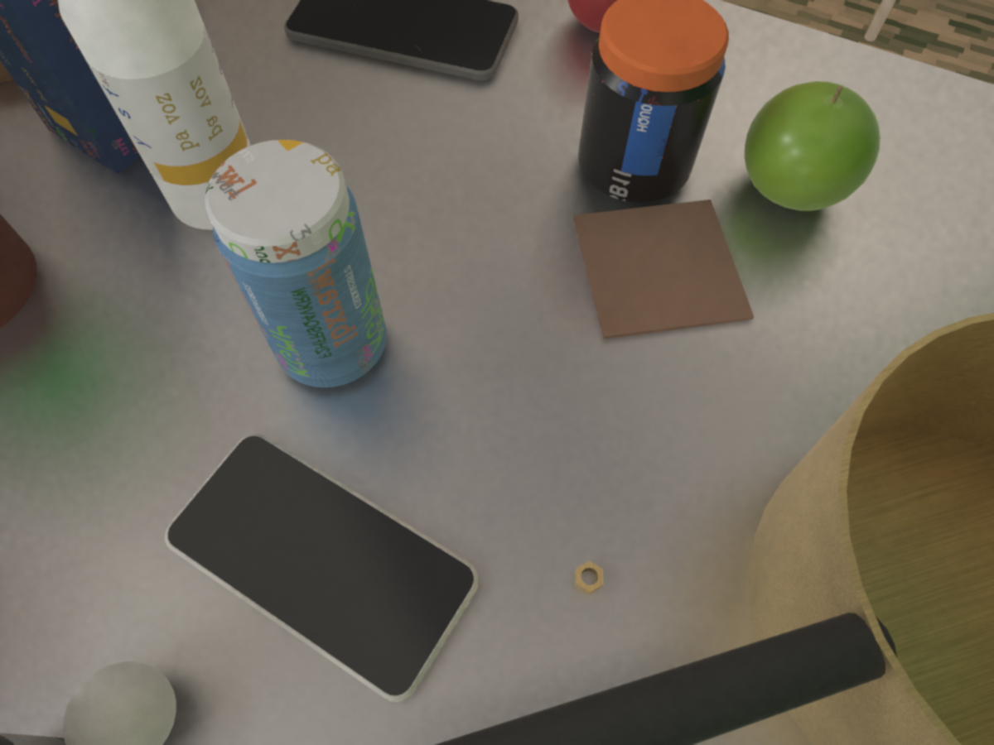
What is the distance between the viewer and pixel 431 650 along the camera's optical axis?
13.51 inches

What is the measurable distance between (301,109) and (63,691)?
14.77 inches

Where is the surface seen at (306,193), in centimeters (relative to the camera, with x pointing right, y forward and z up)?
(-7.9, 31.3, 7.5)

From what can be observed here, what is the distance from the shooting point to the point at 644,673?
34.7 cm

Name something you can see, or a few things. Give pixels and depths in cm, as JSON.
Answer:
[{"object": "phone", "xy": [411, 31], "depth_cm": 54.1}]

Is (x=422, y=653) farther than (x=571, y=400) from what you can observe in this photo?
No

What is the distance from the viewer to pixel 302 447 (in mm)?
398

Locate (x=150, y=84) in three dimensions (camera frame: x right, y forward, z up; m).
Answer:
(-0.171, 0.368, 0.142)

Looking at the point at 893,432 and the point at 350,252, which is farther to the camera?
the point at 893,432

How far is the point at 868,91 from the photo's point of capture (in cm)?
52.6

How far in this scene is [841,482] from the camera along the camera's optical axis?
27.0cm

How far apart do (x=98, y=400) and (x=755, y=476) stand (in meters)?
0.356

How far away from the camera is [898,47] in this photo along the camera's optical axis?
1.914 m

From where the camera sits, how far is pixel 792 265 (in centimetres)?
45.6

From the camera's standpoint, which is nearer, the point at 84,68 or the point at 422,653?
the point at 422,653

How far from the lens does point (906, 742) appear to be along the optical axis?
9.98 inches

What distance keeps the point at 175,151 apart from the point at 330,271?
151 millimetres

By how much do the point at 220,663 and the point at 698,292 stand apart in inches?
12.66
